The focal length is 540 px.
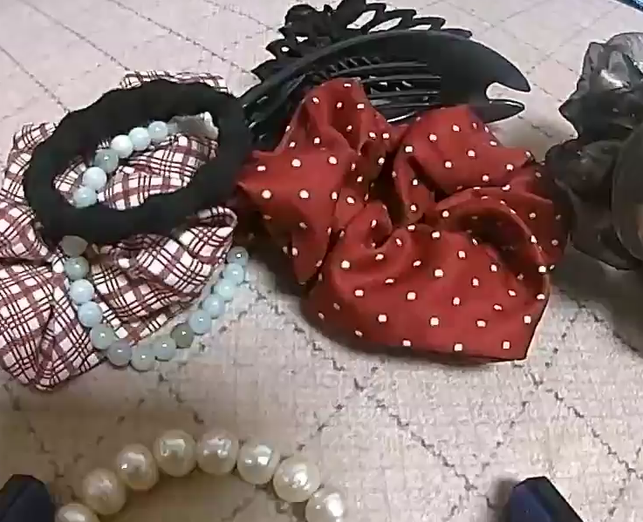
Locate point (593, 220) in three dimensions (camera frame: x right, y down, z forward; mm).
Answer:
(74, -13, 134)

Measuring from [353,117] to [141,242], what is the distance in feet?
0.222

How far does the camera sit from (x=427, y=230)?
124 mm

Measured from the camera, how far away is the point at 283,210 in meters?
0.116

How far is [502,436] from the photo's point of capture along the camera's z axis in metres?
0.116

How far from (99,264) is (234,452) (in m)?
0.053

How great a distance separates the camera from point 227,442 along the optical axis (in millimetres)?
107

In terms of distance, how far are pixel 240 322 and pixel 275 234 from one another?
0.079 ft

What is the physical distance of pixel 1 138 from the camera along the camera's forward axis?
178 millimetres

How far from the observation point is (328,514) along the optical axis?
97 mm

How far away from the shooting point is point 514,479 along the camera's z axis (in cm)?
10.8

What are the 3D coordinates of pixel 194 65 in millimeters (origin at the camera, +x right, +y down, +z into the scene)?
(-51, -83, 211)

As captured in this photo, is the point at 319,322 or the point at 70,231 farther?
the point at 319,322

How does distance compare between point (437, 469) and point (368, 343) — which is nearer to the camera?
point (437, 469)

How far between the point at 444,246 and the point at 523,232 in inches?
0.84

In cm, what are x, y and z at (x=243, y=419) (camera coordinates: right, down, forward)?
(-1.7, 3.5, 11.5)

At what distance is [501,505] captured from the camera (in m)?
0.104

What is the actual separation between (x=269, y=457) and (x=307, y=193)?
5.7cm

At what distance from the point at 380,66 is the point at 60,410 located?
5.30 inches

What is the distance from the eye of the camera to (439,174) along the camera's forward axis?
13.8 centimetres
